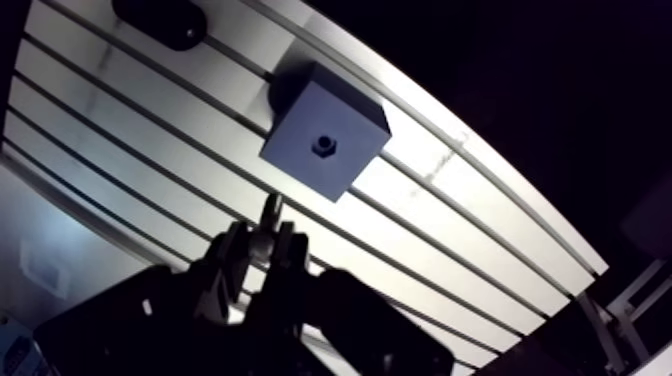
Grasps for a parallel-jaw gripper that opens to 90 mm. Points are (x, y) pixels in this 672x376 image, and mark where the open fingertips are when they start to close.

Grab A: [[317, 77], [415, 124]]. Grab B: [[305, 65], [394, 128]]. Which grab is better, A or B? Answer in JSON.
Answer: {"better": "B", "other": "finger_hits_object"}

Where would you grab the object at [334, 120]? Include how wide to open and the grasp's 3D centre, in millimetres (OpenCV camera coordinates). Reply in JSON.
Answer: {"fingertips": [[287, 91], [394, 120]], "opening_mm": 90, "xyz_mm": [8, -74, 301]}

